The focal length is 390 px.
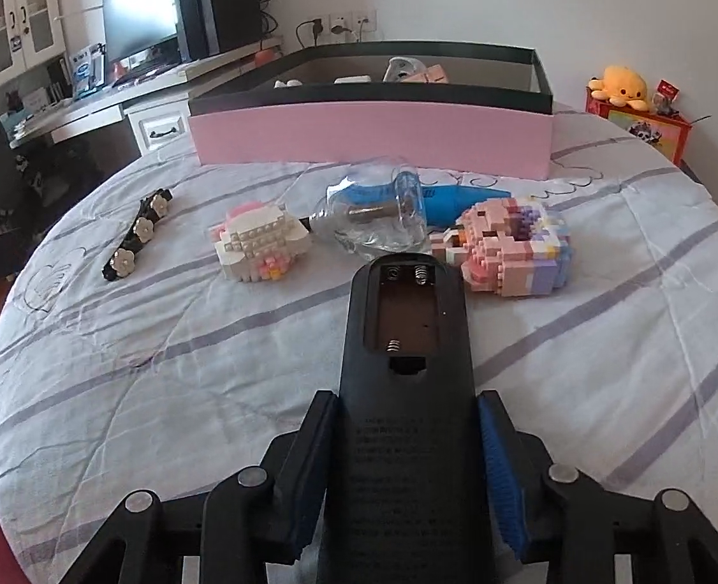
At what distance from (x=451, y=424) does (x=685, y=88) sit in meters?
1.510

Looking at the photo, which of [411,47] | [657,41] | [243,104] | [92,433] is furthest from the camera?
[657,41]

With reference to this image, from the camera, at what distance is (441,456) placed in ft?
0.299

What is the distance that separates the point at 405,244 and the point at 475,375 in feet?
0.229

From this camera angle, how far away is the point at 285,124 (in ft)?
0.871

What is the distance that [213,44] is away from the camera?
100.9 centimetres

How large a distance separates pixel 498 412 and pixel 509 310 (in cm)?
6.1

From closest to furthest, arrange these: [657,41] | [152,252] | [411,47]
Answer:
[152,252], [411,47], [657,41]

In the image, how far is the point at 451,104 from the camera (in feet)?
0.714

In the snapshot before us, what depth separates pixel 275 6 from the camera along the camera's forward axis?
115.7cm

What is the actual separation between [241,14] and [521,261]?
1.377 m

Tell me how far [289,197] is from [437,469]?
0.193 metres

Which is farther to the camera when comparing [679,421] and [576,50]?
[576,50]

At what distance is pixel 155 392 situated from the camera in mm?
137

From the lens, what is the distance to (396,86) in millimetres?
224

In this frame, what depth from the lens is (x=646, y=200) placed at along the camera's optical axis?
198 mm

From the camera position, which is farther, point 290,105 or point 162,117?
point 162,117

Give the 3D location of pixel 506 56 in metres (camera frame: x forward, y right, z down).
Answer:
(0.362, 0.157, -0.267)

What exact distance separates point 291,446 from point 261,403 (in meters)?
0.046

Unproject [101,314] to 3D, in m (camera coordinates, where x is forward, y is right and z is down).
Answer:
(0.178, -0.139, 0.011)

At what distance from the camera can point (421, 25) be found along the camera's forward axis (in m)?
1.082

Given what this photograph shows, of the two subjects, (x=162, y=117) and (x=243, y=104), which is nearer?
(x=243, y=104)

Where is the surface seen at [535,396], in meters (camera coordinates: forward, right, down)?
(0.116, 0.057, 0.034)
